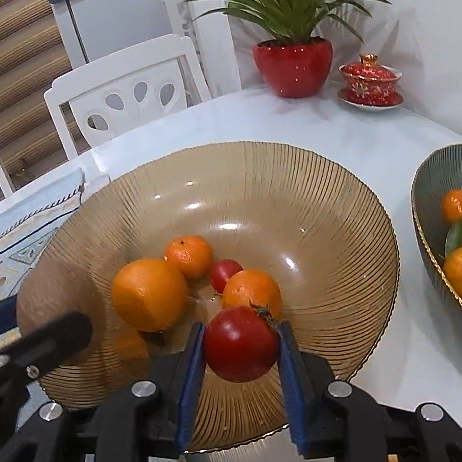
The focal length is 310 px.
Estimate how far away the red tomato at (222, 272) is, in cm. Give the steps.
True span: about 2.6 cm
Opposite edges: (212, 285), (233, 260)
Span in pixels = sqrt((233 - 212)^2 + (285 - 260)^2) = 33 px
Distance from the camera = focal length * true span / span in pixels = 310 * 2.6 / 33 = 24.4 cm
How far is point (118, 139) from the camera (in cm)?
56.3
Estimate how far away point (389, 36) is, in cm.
40.8
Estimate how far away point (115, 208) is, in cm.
28.2
